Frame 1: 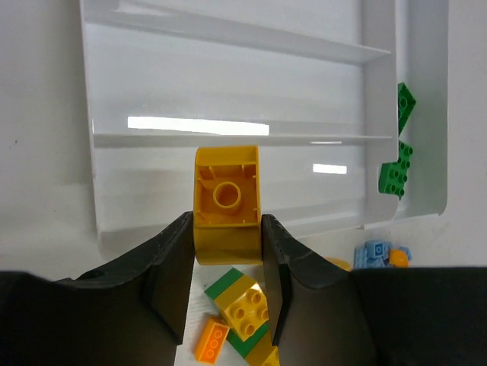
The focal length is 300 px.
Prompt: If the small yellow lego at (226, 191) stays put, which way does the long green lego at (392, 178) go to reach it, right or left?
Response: left

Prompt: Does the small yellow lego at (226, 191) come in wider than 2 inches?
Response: no

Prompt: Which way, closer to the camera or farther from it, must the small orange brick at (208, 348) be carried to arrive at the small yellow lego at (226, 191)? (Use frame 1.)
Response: closer

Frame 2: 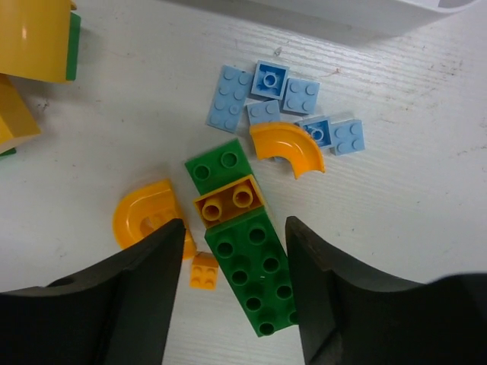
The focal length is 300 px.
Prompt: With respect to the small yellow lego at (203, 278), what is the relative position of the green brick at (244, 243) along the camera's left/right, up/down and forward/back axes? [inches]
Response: right: 1.0 inches, up: 1.1 inches and back: 1.6 inches

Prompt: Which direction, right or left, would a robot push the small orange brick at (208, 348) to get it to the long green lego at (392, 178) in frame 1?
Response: right

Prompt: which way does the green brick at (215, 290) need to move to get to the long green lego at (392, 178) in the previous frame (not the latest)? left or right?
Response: right

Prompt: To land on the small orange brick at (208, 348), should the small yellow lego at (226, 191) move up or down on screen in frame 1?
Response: down

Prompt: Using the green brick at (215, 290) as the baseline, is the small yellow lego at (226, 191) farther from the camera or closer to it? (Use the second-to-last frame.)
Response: closer

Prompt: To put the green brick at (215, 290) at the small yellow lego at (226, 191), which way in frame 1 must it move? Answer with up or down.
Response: up

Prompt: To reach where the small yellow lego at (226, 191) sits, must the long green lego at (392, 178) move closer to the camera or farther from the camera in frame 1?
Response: closer

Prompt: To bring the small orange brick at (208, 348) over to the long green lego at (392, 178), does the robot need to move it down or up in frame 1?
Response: up

